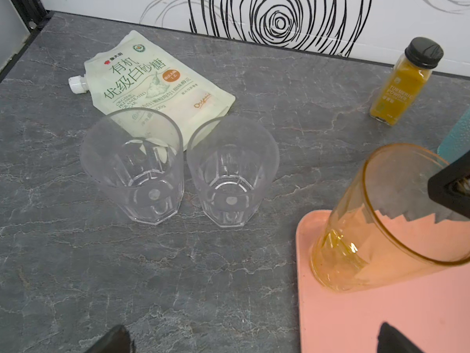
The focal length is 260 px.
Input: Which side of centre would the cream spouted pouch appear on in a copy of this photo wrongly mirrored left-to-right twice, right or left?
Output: left
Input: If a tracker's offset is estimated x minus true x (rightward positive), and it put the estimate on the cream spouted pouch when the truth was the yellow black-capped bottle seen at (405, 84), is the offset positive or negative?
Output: negative
